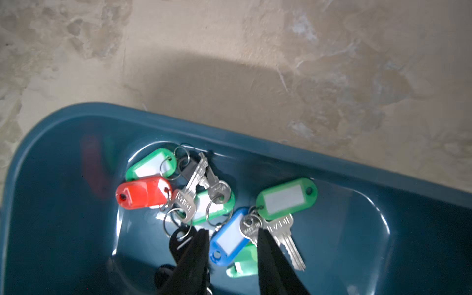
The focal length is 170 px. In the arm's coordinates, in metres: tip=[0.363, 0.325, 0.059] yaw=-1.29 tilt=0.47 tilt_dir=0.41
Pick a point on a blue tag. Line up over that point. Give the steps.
Blue tag: pixel (227, 243)
Going straight down, the gripper lands at: (237, 213)
Error right in the picture ≈ -0.008 m
Error up in the picture ≈ -0.023 m
Picture right, in the arm's axes = (cos(yaw), sin(yaw)) = (cos(-1.29), sin(-1.29)) = (0.277, -0.961)
Picture up, in the arm's axes = (-sin(yaw), cos(yaw)) = (0.961, 0.277)
Move = error right * picture right + error up * picture up = -0.008 * (0.277, -0.961) + (-0.023) * (0.961, 0.277) = (-0.024, 0.001) m
Goal = tip + move = (0.363, 0.325) + (-0.024, 0.001) = (0.339, 0.326) m
Length of the move = sqrt((-0.024)^2 + 0.001^2) = 0.024 m
Lined up before moving (within 0.02 m)? 0.024 >= 0.02, so no
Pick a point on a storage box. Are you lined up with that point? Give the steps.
Storage box: pixel (178, 123)
Going straight down, the gripper lands at: (237, 213)
Error right in the picture ≈ -0.023 m
Error up in the picture ≈ 0.060 m
Picture right, in the arm's axes = (cos(yaw), sin(yaw)) = (cos(-1.29), sin(-1.29)) = (0.277, -0.961)
Picture up, in the arm's axes = (-sin(yaw), cos(yaw)) = (0.961, 0.277)
Move = error right * picture right + error up * picture up = -0.023 * (0.277, -0.961) + 0.060 * (0.961, 0.277) = (0.051, 0.039) m
Goal = tip + move = (0.363, 0.325) + (0.051, 0.039) = (0.414, 0.364) m
Length of the move = sqrt(0.051^2 + 0.039^2) = 0.064 m
Lined up (within 0.02 m)? 0.064 >= 0.02, so no
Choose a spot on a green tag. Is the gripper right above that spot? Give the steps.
Green tag: pixel (287, 198)
Going straight down, the gripper lands at: (237, 213)
Error right in the picture ≈ 0.038 m
Error up in the picture ≈ 0.014 m
Picture right, in the arm's axes = (cos(yaw), sin(yaw)) = (cos(-1.29), sin(-1.29)) = (0.277, -0.961)
Picture up, in the arm's axes = (-sin(yaw), cos(yaw)) = (0.961, 0.277)
Move = error right * picture right + error up * picture up = 0.038 * (0.277, -0.961) + 0.014 * (0.961, 0.277) = (0.024, -0.033) m
Goal = tip + move = (0.363, 0.325) + (0.024, -0.033) = (0.387, 0.292) m
Length of the move = sqrt(0.024^2 + (-0.033)^2) = 0.041 m
Lined up (within 0.02 m)? 0.041 >= 0.02, so no
